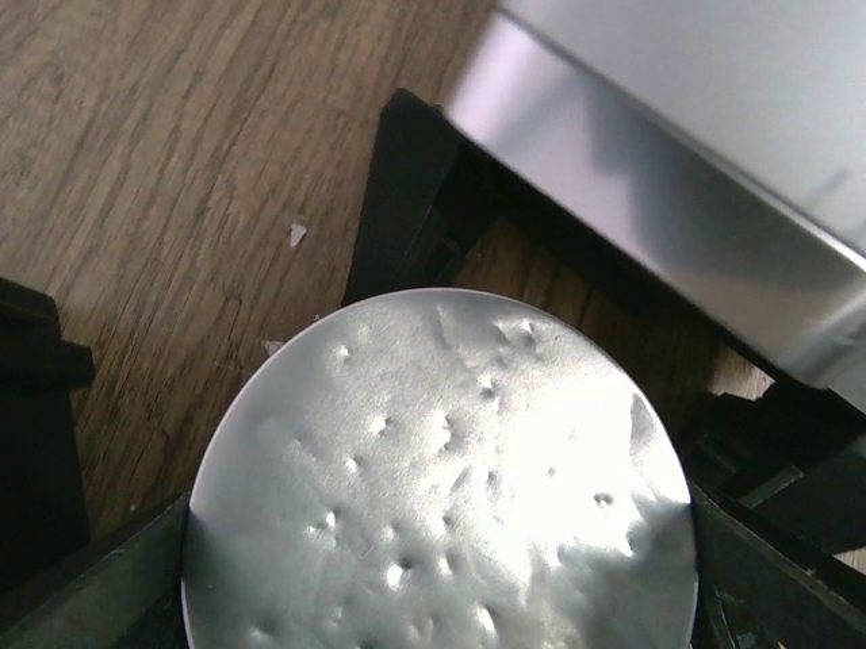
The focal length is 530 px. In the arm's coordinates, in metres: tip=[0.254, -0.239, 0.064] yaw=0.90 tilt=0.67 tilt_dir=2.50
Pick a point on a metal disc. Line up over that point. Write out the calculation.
Metal disc: at (440, 472)
Where the gripper would land: (441, 522)
Error right in the image ~ 0.000 m
Error up in the image ~ 0.009 m
Image right, in the arm's axes = (cos(yaw), sin(yaw)) = (cos(0.90), sin(0.90)) = (0.622, 0.783)
Image up, in the arm's axes = (-sin(yaw), cos(yaw)) = (-0.783, 0.622)
Move = error right * image right + error up * image up = 0.000 * (0.622, 0.783) + 0.009 * (-0.783, 0.622) = (-0.007, 0.006) m
Target = tip + move = (0.254, -0.239) + (-0.007, 0.006) = (0.247, -0.233) m
Distance to move = sqrt((-0.007)**2 + 0.006**2) = 0.009 m
Lined up already (within 0.02 m)? 0.009 < 0.02, so yes
